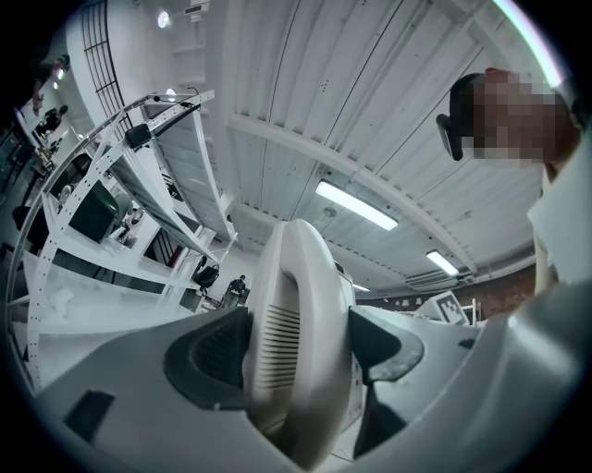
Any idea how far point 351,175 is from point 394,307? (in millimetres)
4491 millimetres
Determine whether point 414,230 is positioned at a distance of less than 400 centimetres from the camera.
Yes
